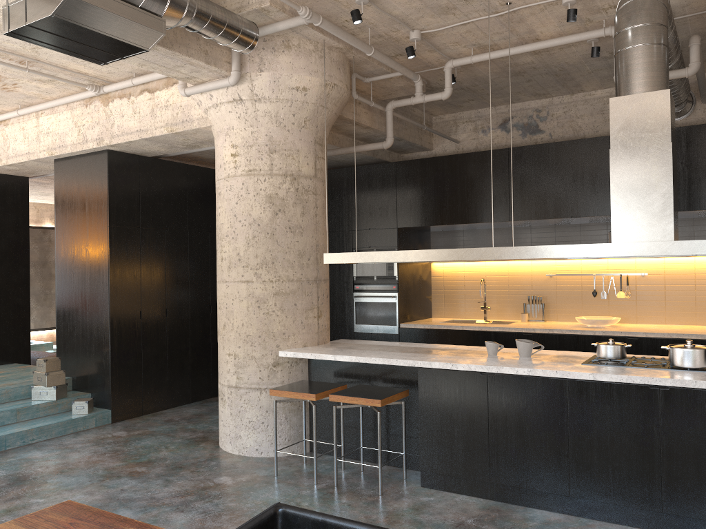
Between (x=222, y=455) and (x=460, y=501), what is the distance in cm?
225

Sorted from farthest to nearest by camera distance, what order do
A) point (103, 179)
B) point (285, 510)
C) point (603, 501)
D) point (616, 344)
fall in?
point (103, 179) → point (616, 344) → point (603, 501) → point (285, 510)

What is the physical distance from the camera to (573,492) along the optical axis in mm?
3999

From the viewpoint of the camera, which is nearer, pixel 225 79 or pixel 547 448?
pixel 547 448

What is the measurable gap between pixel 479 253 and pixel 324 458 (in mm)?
2274

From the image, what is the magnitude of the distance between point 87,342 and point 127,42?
423 centimetres

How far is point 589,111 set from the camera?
7533mm

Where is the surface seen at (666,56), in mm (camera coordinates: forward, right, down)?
(4099, 2101, -1394)

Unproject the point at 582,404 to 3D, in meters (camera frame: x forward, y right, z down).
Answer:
(3.97, 1.49, 0.91)

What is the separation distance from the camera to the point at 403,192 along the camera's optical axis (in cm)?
774

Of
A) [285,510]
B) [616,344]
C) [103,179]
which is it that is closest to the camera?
[285,510]

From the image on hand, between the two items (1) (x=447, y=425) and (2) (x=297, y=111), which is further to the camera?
(2) (x=297, y=111)

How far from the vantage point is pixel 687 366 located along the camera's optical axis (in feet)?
13.0

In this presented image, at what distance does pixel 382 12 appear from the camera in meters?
5.03

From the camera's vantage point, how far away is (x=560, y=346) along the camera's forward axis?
671 cm

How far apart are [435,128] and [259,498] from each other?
5.83 meters

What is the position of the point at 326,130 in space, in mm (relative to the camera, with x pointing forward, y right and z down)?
(5840, -254, -1281)

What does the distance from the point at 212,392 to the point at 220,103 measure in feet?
13.4

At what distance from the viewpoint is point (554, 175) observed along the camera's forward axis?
22.1ft

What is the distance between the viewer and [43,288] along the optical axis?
1496 cm

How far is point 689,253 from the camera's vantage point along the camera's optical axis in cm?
384

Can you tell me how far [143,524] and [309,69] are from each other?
4.14 m

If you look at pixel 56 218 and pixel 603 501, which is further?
pixel 56 218
